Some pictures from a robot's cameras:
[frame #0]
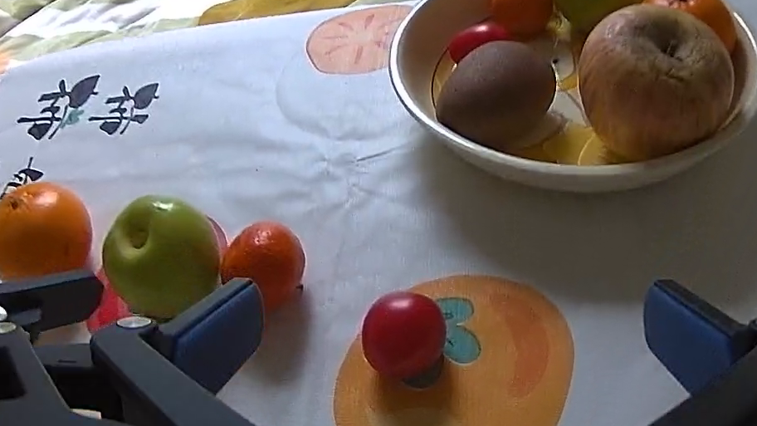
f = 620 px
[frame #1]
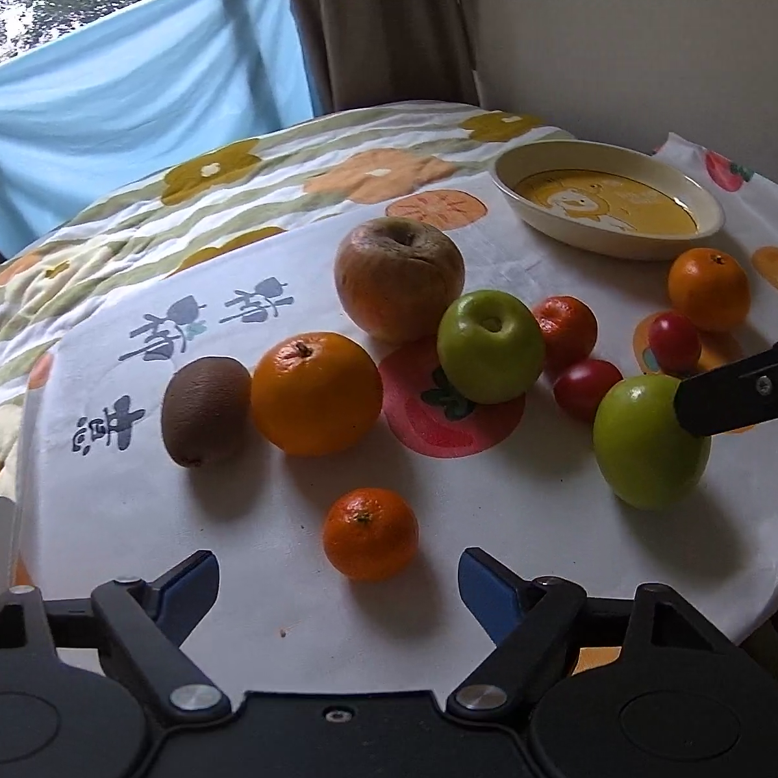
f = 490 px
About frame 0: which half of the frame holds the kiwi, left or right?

right

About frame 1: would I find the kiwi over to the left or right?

left

